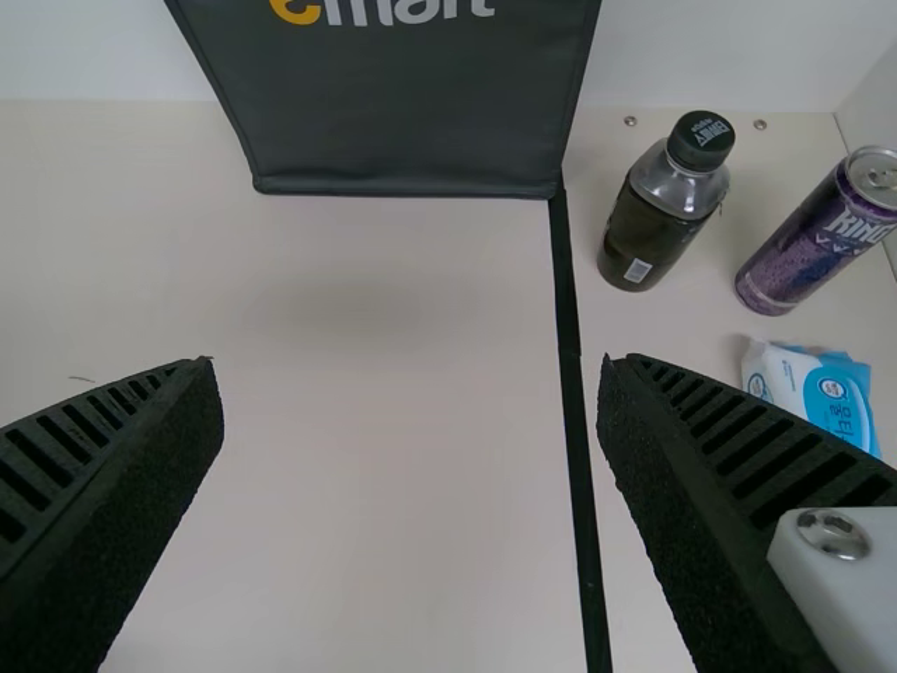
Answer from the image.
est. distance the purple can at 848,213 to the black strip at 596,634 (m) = 0.339
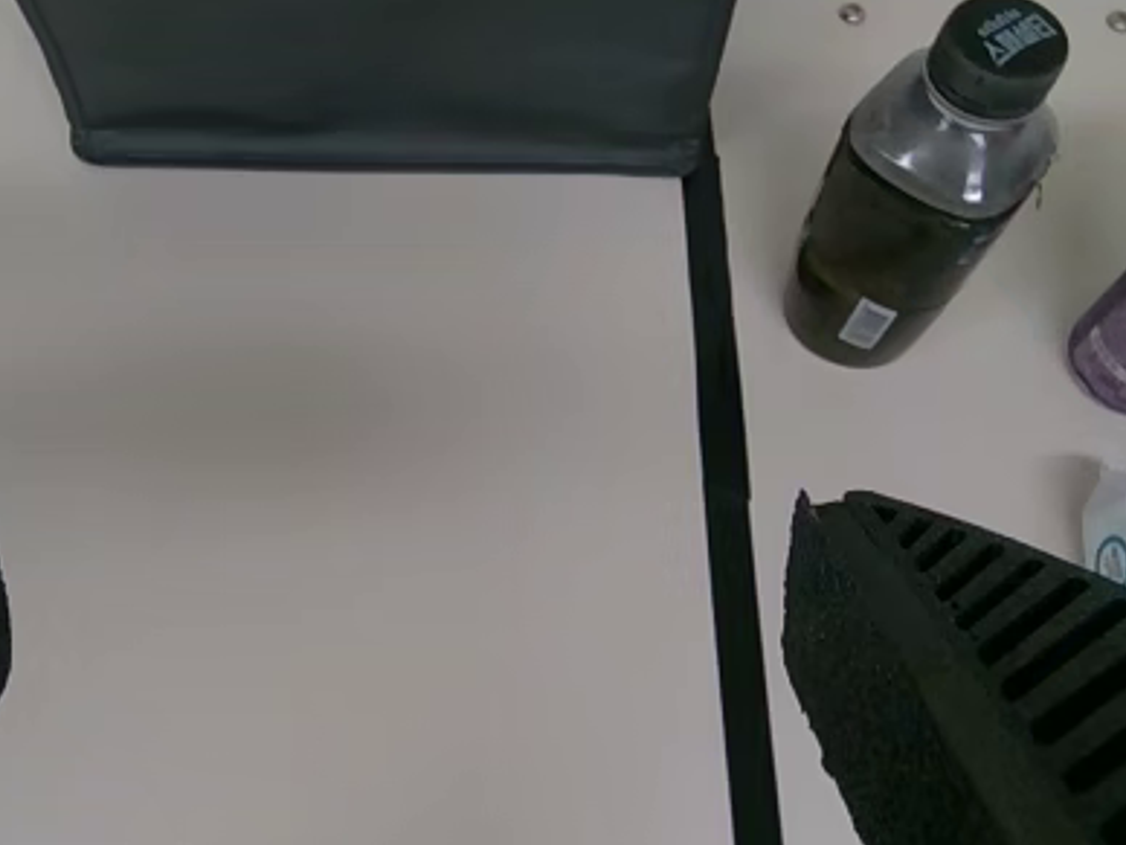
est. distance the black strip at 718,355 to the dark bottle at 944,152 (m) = 0.140
